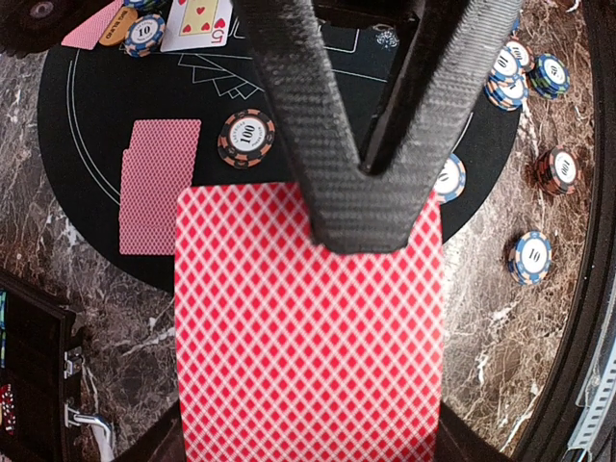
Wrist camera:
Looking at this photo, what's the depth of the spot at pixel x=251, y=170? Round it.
24 centimetres
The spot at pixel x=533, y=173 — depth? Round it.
23 centimetres
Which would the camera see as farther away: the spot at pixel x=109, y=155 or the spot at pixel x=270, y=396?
the spot at pixel x=109, y=155
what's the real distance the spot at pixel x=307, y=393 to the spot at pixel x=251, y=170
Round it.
19 centimetres
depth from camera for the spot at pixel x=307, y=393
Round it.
7 centimetres
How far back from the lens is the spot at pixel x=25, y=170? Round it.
25 centimetres
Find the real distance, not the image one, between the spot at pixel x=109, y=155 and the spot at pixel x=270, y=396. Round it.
26 centimetres
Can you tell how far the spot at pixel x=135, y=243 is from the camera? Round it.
24 centimetres
